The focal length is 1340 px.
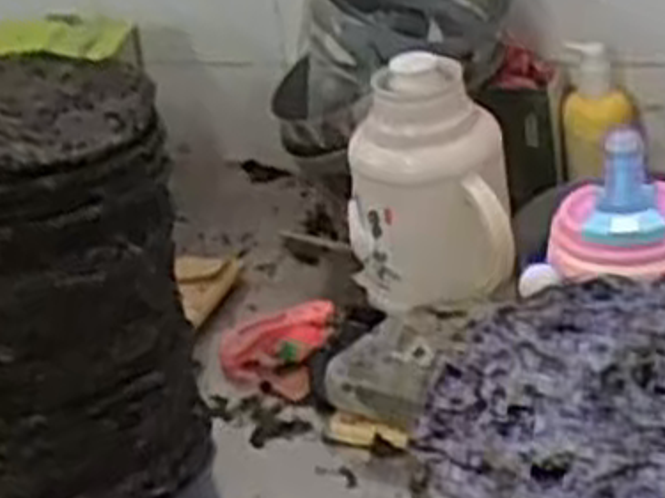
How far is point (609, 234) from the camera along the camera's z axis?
0.863 meters

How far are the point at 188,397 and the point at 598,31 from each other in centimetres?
52.0

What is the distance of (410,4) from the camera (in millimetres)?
1195

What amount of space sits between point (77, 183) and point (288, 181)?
494mm

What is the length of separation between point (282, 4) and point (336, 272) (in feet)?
0.827

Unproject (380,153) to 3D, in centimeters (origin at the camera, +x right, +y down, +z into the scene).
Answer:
(3.7, -7.4, 103.8)

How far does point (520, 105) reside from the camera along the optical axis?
1.151 metres

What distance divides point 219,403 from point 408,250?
7.55 inches

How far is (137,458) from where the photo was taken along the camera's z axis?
951 mm

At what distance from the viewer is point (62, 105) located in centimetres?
88.9

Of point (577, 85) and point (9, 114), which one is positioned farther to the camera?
point (577, 85)

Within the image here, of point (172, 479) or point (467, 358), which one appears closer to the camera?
point (467, 358)

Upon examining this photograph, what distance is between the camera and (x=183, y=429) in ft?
3.278

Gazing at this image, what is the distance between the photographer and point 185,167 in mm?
1396

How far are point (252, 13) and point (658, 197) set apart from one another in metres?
0.507

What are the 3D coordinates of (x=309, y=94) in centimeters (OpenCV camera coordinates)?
(-2.0, -13.1, 113.9)

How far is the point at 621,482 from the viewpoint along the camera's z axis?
466mm

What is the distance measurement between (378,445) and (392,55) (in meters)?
0.312

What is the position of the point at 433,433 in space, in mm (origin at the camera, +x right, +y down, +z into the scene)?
(36, 66, 480)

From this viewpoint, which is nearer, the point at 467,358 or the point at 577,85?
the point at 467,358

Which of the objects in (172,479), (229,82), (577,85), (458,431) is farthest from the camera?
(229,82)

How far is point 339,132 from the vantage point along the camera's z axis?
3.696 ft

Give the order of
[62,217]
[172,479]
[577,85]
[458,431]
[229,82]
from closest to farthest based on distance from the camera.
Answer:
[458,431]
[62,217]
[172,479]
[577,85]
[229,82]
